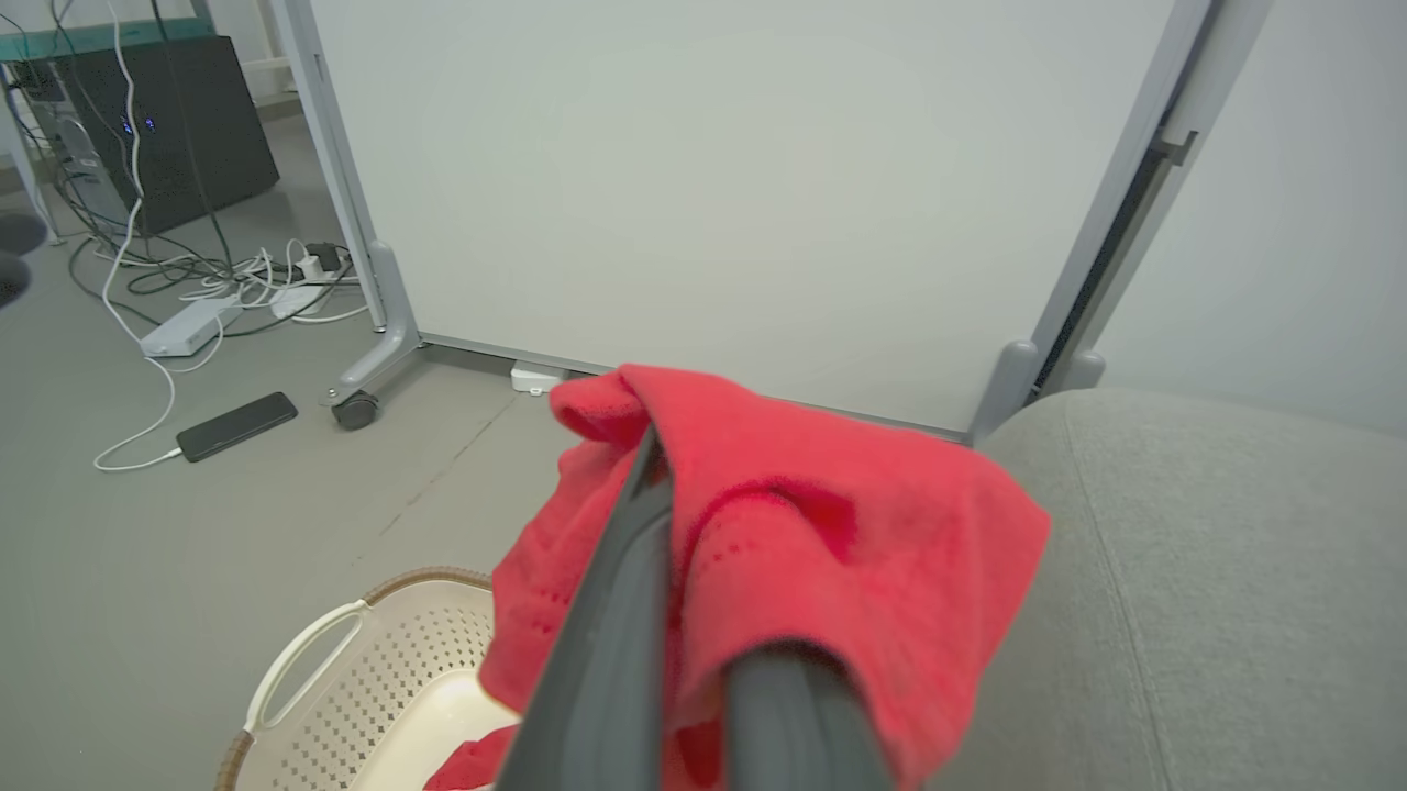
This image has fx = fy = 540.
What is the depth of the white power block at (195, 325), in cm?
105.9
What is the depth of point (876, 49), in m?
0.529
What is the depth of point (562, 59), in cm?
61.1
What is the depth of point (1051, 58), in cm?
49.4
